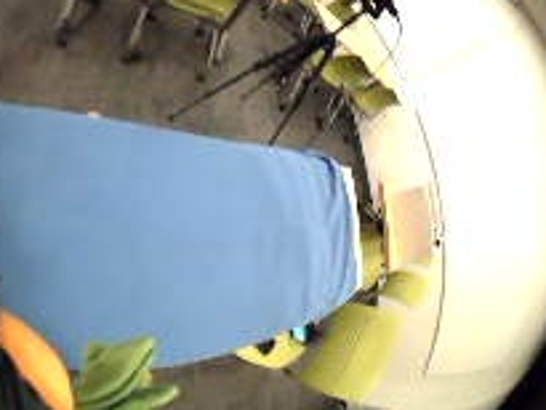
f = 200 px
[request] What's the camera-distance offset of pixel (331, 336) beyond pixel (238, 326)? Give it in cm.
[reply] 56.0
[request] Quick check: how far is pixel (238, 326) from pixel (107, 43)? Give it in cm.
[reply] 157.0
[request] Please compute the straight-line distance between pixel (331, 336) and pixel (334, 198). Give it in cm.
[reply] 76.7
